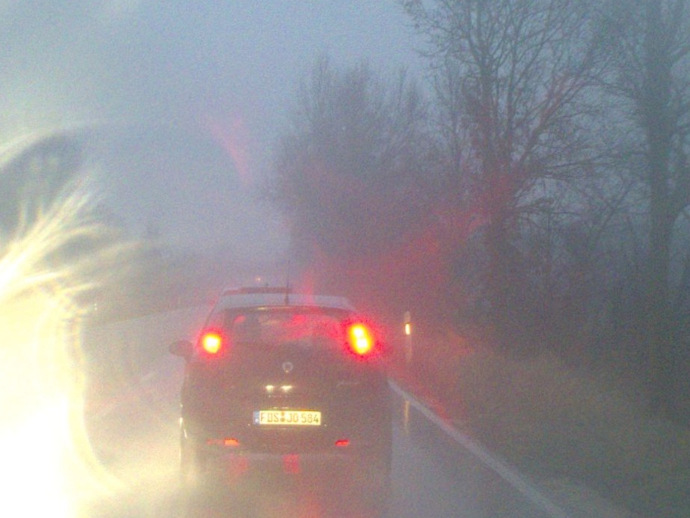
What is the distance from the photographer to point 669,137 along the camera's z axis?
1346 inches

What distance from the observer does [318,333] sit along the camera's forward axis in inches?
766

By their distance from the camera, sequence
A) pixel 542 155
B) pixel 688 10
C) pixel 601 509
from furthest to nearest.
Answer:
1. pixel 542 155
2. pixel 688 10
3. pixel 601 509

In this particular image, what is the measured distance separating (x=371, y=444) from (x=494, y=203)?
40413 mm

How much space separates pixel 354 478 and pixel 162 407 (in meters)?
1.52

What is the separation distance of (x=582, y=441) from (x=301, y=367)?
7.36m

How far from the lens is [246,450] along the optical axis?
19145mm

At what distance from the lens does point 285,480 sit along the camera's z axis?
19136 mm

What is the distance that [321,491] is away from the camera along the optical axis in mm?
19180

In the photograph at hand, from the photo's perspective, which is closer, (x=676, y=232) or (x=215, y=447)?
(x=215, y=447)

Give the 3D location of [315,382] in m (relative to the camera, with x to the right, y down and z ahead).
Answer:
(-0.22, 0.90, 19.21)

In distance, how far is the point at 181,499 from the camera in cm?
1889

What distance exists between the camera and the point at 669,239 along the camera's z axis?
114 ft

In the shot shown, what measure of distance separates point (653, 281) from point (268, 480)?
16.6 meters

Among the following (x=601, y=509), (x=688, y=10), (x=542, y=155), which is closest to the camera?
(x=601, y=509)

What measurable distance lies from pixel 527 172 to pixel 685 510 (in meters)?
41.1

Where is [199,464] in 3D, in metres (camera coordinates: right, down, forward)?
(-1.08, 1.51, 19.14)

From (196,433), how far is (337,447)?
1055 mm

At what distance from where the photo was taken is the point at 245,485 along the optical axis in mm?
19132

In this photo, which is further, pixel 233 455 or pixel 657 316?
pixel 657 316

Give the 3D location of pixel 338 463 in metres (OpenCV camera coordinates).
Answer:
(-0.05, 1.50, 19.14)

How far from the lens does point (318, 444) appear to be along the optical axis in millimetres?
19163

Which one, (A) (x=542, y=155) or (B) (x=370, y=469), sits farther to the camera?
(A) (x=542, y=155)
